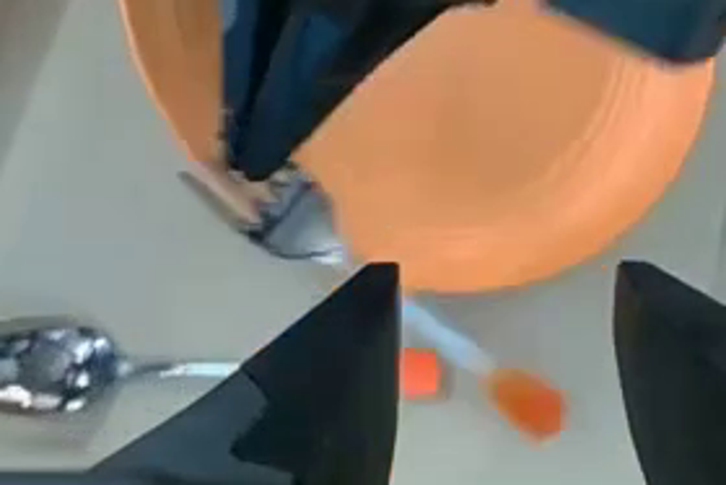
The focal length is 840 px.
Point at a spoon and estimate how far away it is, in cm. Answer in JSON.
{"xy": [35, 366], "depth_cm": 29.0}
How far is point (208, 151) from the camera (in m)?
0.30
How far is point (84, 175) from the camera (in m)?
0.31
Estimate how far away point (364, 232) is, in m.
0.33
